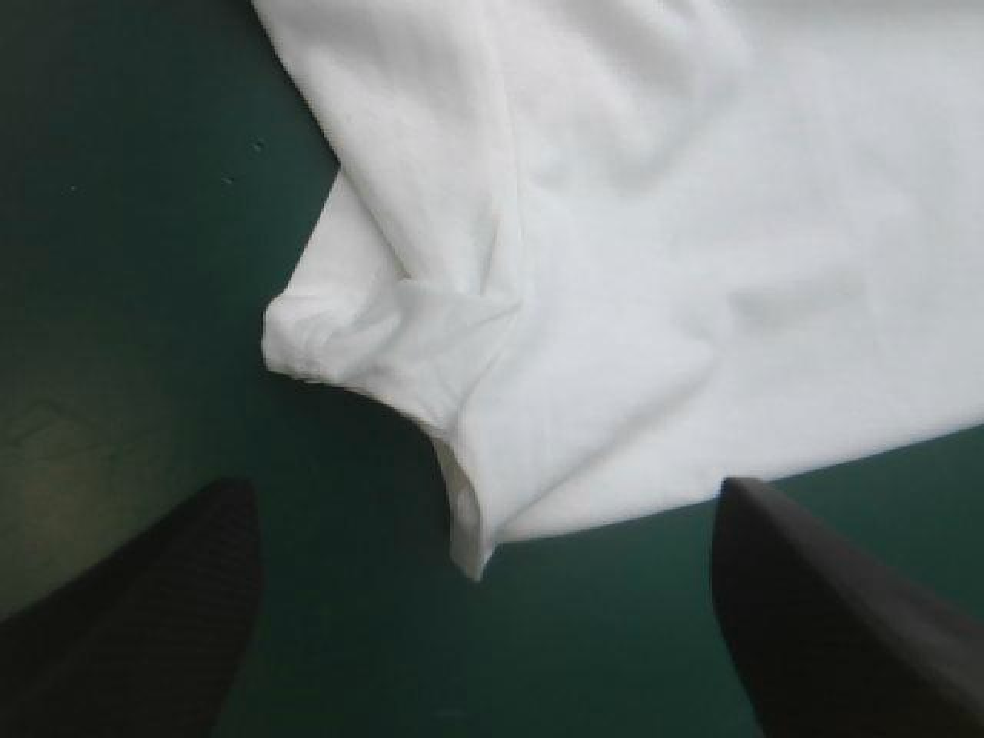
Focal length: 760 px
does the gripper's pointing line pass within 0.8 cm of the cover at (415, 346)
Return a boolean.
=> False
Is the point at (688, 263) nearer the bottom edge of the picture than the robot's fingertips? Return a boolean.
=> False.
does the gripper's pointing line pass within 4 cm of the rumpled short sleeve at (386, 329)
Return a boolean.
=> True
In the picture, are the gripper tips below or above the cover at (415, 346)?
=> In the picture, the gripper tips are below the cover at (415, 346).
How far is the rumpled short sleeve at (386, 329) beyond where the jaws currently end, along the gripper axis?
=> 96 mm along the approach axis.
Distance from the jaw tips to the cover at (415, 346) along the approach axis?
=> It's 88 mm.
